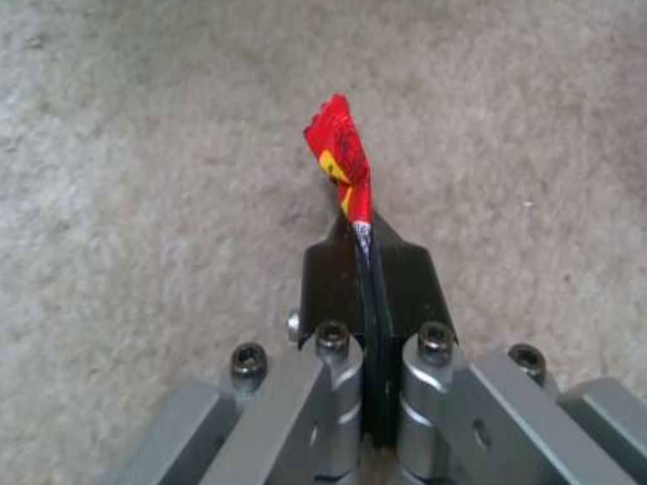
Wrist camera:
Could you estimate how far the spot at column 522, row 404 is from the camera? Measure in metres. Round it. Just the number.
0.07
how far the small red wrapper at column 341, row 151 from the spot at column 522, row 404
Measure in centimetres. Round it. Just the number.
7
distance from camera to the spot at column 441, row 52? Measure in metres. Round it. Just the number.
0.16
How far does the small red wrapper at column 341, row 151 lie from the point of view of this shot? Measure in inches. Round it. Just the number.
5
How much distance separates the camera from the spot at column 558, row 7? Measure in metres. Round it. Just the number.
0.18
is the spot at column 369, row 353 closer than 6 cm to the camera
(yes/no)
No.
